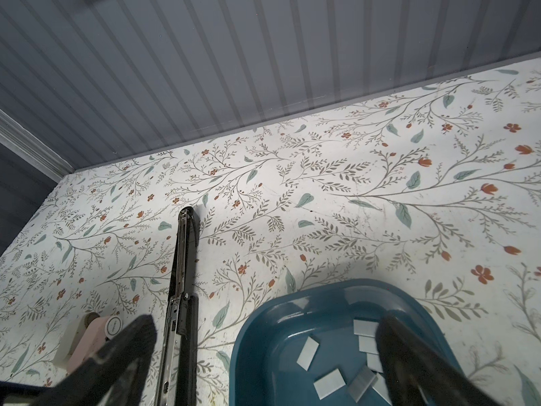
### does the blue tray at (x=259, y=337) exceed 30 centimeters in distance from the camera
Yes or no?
No.

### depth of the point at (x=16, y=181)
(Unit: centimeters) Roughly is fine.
Around 61 centimeters.

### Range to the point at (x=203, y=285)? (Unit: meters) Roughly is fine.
It's roughly 0.32 meters from the lens.

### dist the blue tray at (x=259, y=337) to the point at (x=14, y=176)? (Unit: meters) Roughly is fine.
That's roughly 0.81 meters.

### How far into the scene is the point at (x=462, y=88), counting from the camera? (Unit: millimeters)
Estimated at 377 millimeters.

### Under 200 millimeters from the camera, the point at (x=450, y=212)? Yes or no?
No.

